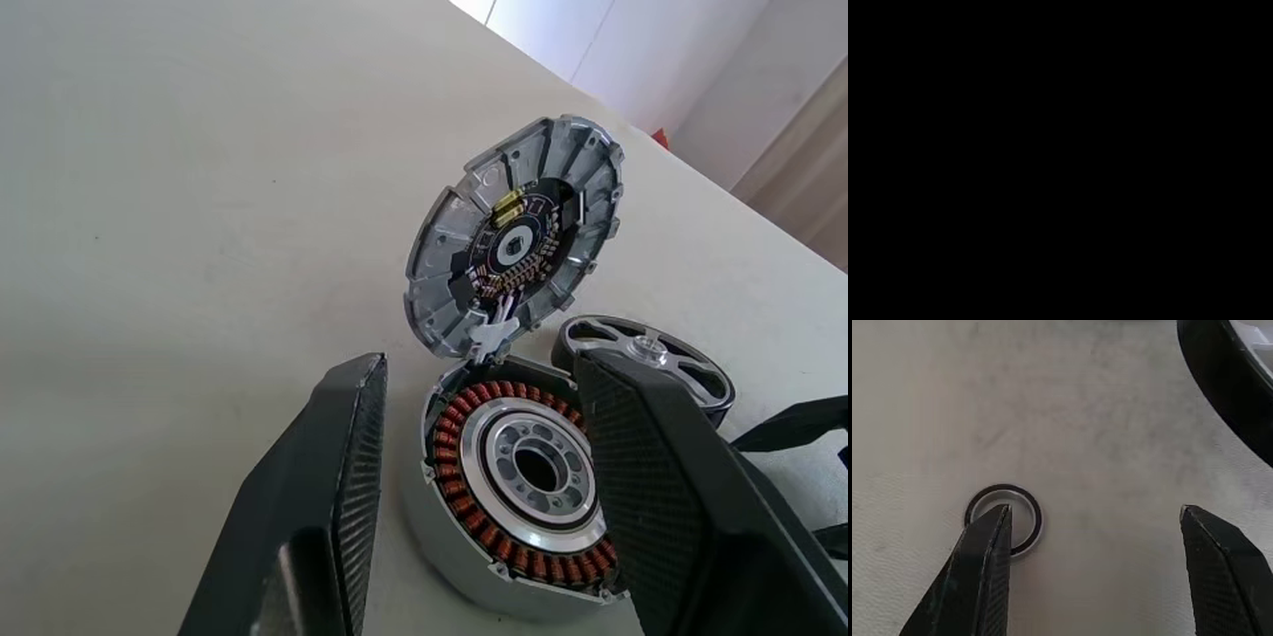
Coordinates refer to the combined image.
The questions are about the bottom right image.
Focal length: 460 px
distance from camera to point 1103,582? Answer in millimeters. 114
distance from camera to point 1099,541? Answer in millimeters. 120
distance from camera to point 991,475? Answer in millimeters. 126
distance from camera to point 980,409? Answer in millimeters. 136
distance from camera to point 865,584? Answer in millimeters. 108
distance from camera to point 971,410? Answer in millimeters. 135
